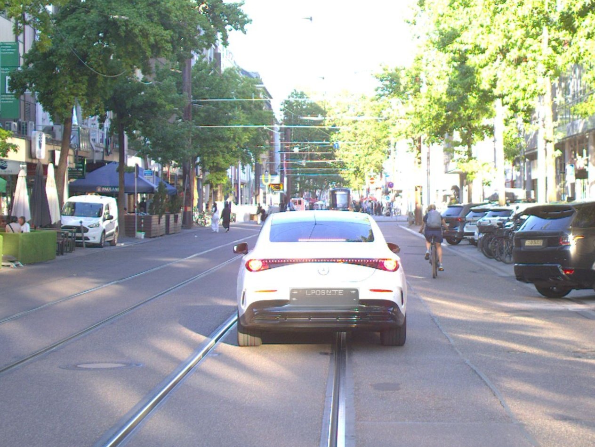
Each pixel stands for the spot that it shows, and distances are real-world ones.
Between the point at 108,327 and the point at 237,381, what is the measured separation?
6591 mm

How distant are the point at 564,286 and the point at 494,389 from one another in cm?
1401

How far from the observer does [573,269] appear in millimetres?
26566

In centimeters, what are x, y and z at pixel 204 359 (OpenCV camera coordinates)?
(-94, 136, 1632)

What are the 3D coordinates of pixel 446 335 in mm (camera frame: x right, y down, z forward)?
(1770, 1322, 19104)

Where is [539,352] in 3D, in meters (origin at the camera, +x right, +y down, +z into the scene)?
(2.59, 1.37, 17.17)

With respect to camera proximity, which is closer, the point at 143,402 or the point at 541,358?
the point at 143,402

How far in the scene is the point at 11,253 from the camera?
3989cm

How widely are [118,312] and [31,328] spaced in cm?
294

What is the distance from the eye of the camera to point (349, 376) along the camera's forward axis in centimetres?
1502

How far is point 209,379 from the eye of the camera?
564 inches

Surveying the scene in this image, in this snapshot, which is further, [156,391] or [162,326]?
[162,326]

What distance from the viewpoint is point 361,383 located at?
45.6 ft

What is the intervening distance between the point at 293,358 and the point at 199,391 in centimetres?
293

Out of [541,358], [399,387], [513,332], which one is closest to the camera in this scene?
[399,387]

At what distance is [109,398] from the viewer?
13.0m

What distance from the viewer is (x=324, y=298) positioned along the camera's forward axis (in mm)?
16325

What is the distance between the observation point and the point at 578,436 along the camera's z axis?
1084 centimetres

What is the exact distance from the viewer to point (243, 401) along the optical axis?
1267 centimetres

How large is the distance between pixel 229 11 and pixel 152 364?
41157mm

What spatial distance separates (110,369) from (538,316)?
9430 millimetres

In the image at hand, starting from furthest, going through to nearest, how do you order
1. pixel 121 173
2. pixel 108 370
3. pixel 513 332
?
pixel 121 173 → pixel 513 332 → pixel 108 370
